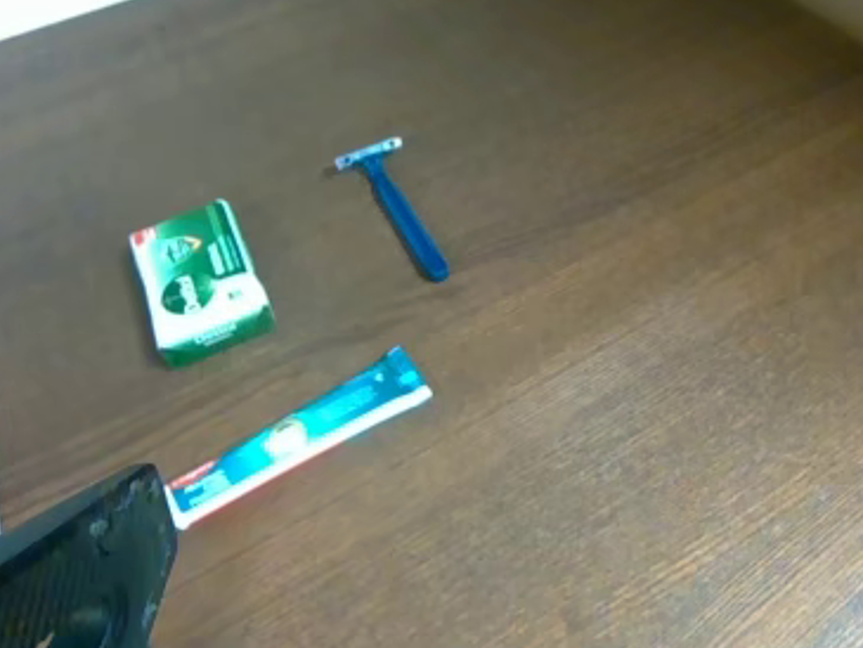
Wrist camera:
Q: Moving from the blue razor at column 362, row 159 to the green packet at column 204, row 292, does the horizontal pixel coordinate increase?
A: No.
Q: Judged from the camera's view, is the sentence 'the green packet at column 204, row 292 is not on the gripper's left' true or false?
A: False.
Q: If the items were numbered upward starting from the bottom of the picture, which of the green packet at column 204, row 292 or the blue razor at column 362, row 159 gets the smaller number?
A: The green packet.
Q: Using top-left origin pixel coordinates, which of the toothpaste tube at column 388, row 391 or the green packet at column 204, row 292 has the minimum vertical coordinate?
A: The green packet.
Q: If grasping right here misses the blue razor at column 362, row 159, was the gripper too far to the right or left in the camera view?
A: Right.
